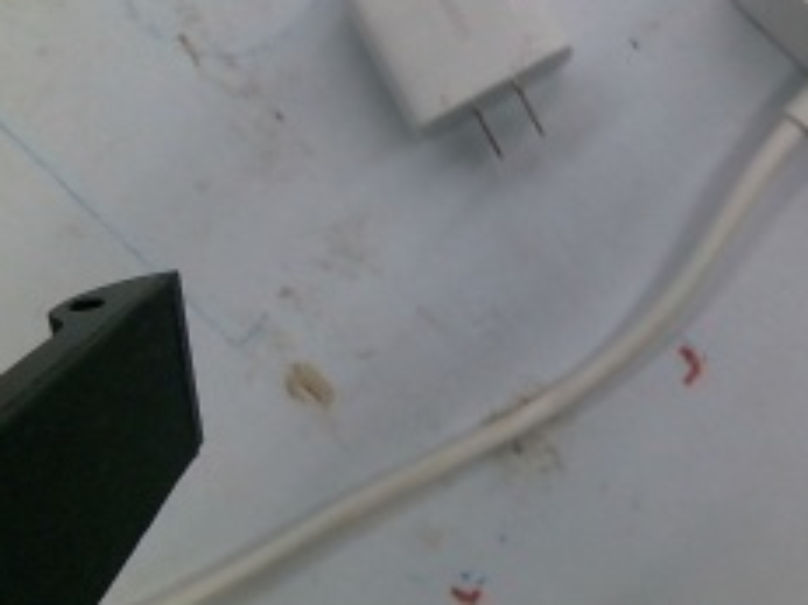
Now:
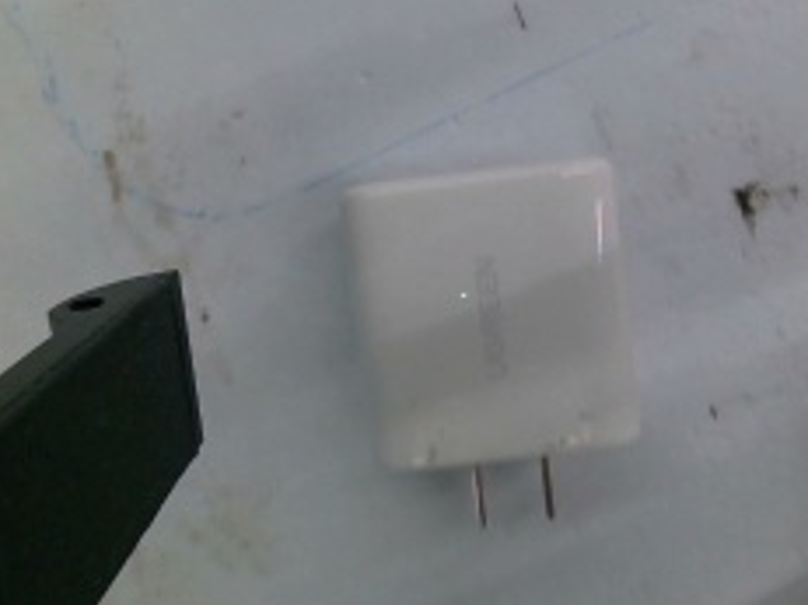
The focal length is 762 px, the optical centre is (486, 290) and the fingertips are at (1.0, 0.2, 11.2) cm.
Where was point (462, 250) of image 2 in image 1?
out of view
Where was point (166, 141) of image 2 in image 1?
[214, 13]
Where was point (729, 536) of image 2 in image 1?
[680, 125]
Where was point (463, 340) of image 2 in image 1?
[435, 22]
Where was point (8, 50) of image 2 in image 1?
out of view
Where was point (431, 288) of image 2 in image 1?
[405, 0]
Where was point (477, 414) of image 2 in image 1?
[461, 64]
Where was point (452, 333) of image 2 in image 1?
[428, 21]
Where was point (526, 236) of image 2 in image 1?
out of view
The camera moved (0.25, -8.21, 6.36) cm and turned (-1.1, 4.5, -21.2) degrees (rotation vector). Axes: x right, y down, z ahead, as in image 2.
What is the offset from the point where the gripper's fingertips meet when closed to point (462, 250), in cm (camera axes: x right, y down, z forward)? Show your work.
Match in image 1: out of view, so can't triangulate
Estimated depth ~ 12.5 cm
Right of the camera = (x - centre x) * depth / focal length = (462 - 486) * 12.5 / 762 = -0.4 cm
Down from the camera = (y - centre y) * depth / focal length = (250 - 290) * 12.5 / 762 = -0.7 cm
Offset = (right, down, depth) - fingertips = (-0.4, -0.7, 12.5) - (1.0, 0.2, 11.2) = (-1.4, -0.9, 1.3) cm
If I closed now, would that point be between the fingertips? no
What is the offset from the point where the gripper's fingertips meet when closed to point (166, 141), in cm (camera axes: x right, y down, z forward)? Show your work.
Match in image 1: (214, 13)
Lens distortion: small
With the camera's turn undone = (214, 13) rotated by (1.1, -4.5, 21.2) degrees = (271, -105)
Shift in y = -105 - 141 = -246 px
Pixels from centre = -105 - 290 = -395 px
Depth = (focal length * move down - pixels from centre * move ahead) / shift = (762 * (-8.21) - (-395) * 6.36) / (-246) = (-6256.02 - (-2512.2)) / (-246) = -3743.82 / (-246) = 15.2 cm
Right of the camera = (x - centre x) * depth / focal length = (166 - 486) * 15.2 / 762 = -6.4 cm
Down from the camera = (y - centre y) * depth / focal length = (141 - 290) * 15.2 / 762 = -3.0 cm
Offset = (right, down, depth) - fingertips = (-6.4, -3.0, 15.2) - (1.0, 0.2, 11.2) = (-7.4, -3.2, 4.0) cm
If I closed now, would that point be between the fingertips? no
